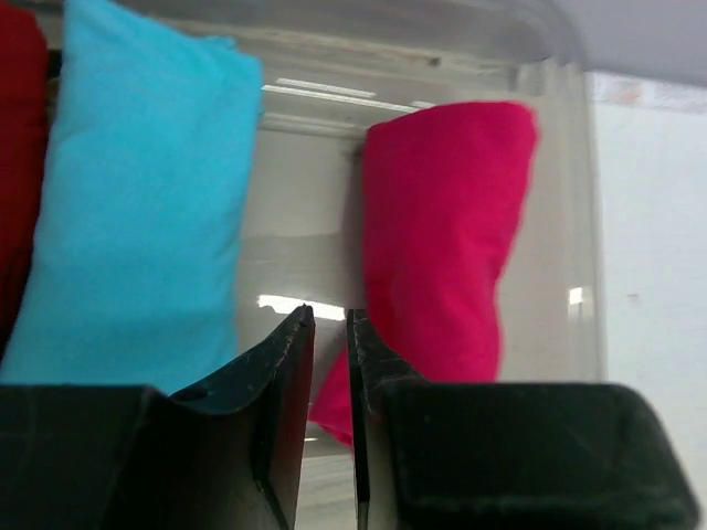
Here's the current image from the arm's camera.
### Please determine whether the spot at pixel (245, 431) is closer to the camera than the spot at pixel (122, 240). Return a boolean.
True

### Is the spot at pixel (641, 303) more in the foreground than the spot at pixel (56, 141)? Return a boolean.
False

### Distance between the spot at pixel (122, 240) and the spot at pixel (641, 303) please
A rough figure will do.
The actual distance between the spot at pixel (122, 240) and the spot at pixel (641, 303) is close to 385 mm.

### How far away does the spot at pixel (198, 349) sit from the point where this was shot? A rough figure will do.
Along the camera's viewing axis, the spot at pixel (198, 349) is 207 mm out.

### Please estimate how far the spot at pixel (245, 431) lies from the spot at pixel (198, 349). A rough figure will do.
A string stretched from the spot at pixel (245, 431) to the spot at pixel (198, 349) would measure 164 mm.

